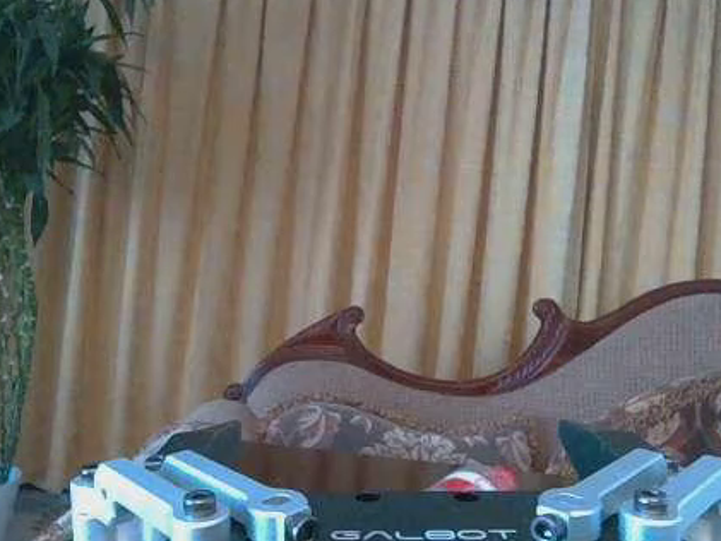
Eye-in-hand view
Estimate depth: the point at column 165, row 243. Tell me briefly.
Looks like 2.51 metres.
Not the pixel distance, the real one: how far is the point at column 569, row 389 from the point at column 317, row 324? Tell me briefly.
It's about 0.74 metres.
From this vantage point, how far off is the point at column 132, row 437? Tell me briefly.
2.47 metres from the camera.
Find the distance between the point at column 675, row 130 and the camera. Tell me briefly.
2.49 metres, roughly.
What's the camera's distance to the point at column 317, row 324? Tell me briefly.
Close to 1.97 metres.
what is the distance from camera to the point at column 480, row 249 minus the distance to the point at column 35, row 76
Tell me briefly.
That's about 0.73 metres.
